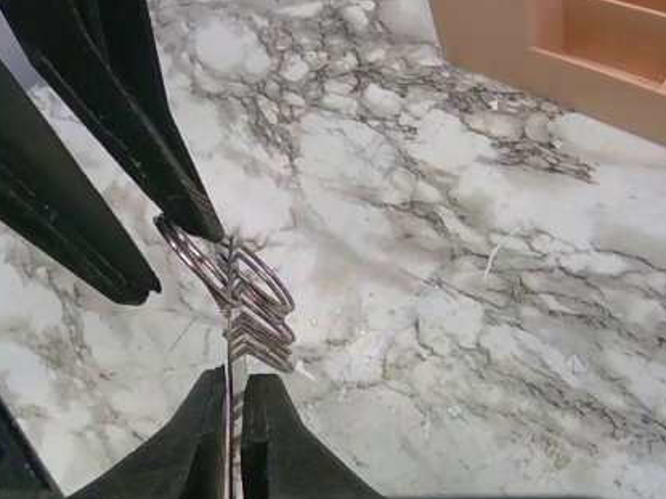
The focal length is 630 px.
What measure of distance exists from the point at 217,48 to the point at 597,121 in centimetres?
33.7

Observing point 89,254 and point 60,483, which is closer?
point 89,254

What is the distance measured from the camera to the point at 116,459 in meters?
0.407

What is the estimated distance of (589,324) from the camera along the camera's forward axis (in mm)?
356

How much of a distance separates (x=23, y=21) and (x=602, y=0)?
0.368 m

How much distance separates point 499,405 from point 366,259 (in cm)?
12.8

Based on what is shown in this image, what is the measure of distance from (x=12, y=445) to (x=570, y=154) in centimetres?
43.9

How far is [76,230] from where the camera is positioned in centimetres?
11.1

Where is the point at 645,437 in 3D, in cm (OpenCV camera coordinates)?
(15.4, 9.3, 31.9)

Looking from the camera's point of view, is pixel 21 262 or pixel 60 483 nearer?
pixel 60 483

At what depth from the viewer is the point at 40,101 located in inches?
25.78

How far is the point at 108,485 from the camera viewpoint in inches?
3.01

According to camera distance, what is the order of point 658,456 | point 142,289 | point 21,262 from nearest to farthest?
point 142,289
point 658,456
point 21,262

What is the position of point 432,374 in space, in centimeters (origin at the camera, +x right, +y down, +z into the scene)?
(5.7, 7.3, 36.9)

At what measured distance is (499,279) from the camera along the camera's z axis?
0.386 meters

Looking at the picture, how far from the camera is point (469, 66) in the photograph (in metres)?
0.474

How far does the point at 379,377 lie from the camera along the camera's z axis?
0.378 m

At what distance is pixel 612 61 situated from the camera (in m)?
0.418

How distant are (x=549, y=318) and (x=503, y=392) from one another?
5.0 cm

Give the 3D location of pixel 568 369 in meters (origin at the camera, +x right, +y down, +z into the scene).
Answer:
(0.126, 0.065, 0.347)

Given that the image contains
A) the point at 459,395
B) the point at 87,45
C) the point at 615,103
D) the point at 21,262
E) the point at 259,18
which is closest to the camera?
the point at 87,45

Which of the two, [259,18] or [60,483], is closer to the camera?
[60,483]

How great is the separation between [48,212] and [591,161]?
36.7 cm
